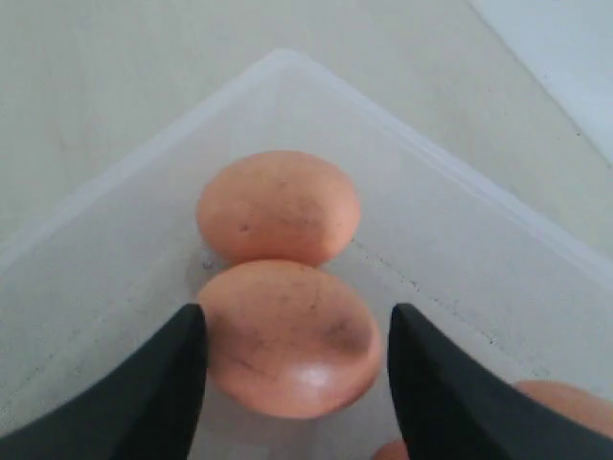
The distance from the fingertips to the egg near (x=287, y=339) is 0.9 cm.
